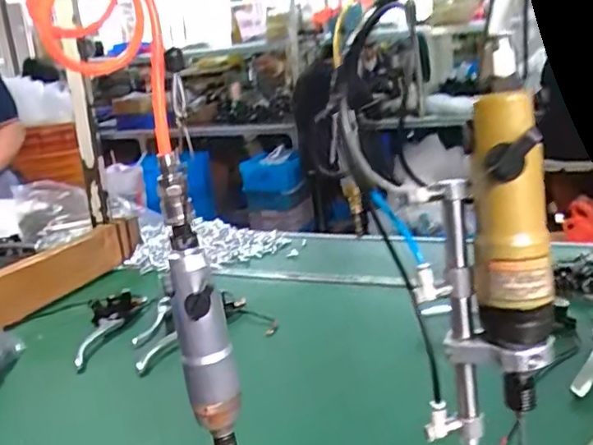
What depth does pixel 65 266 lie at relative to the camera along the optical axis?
1.051m

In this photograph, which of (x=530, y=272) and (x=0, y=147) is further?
(x=0, y=147)

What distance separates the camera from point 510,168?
297 millimetres

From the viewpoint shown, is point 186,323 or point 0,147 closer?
point 186,323

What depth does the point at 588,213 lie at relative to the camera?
158.3cm

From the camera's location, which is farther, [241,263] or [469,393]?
[241,263]

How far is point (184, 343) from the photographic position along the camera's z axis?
431 millimetres

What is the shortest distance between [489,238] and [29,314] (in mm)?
875

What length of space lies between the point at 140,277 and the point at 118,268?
2.14 inches

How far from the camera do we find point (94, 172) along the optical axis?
1196 millimetres

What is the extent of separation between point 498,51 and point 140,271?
980 millimetres

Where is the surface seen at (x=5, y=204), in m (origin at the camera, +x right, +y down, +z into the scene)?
(-0.738, -0.047, 1.468)

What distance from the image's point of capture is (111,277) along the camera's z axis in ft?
3.747

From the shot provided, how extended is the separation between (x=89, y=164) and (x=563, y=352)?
93.7 cm

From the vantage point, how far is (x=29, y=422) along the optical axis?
0.729m

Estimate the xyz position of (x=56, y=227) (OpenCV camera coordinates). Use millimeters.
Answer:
(-549, 10, 1322)

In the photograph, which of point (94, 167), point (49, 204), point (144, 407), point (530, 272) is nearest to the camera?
point (530, 272)

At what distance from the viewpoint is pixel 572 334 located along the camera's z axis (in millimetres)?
783

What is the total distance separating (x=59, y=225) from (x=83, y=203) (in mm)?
81

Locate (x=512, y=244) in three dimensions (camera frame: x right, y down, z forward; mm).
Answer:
(116, 12, 309)

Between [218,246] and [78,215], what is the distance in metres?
0.375

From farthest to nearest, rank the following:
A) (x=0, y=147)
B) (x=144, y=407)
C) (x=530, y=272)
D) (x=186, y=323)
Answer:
(x=0, y=147) > (x=144, y=407) > (x=186, y=323) > (x=530, y=272)

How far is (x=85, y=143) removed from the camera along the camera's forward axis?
1163 mm
